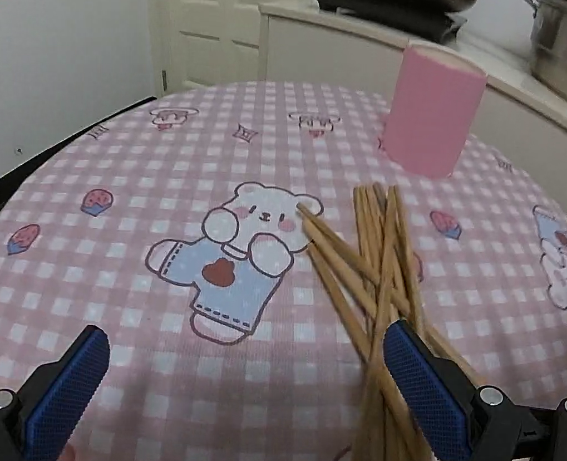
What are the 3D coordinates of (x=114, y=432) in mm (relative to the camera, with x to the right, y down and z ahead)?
(-78, 97, 129)

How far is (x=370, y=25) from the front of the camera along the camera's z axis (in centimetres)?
50.3

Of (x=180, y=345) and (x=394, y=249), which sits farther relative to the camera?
(x=394, y=249)

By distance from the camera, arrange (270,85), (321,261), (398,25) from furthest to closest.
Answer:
(398,25) → (270,85) → (321,261)

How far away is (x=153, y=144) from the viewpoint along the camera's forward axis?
0.296 meters

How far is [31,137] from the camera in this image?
1176mm

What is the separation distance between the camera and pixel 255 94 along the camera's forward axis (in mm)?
388

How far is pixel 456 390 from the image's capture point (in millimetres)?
76

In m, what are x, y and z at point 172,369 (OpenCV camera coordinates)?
(-0.055, 0.071, 0.158)

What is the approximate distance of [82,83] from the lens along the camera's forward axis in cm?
127.1

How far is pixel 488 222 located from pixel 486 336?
0.119 metres

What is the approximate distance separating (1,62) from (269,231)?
1421 mm

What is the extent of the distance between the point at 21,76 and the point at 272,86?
1.275 meters

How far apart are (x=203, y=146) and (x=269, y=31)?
42.5 centimetres

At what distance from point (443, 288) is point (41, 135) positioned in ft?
5.306

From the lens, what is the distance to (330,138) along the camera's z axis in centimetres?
32.8

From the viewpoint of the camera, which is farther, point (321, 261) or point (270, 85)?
point (270, 85)

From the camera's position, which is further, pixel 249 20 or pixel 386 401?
pixel 249 20

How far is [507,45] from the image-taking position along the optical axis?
69.9cm

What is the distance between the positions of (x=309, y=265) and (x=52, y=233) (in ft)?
0.604

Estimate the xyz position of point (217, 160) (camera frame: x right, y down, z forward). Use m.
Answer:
(-0.056, -0.060, 0.285)

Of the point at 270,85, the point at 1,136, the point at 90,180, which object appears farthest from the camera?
the point at 1,136

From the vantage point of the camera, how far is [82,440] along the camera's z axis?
4.81 inches
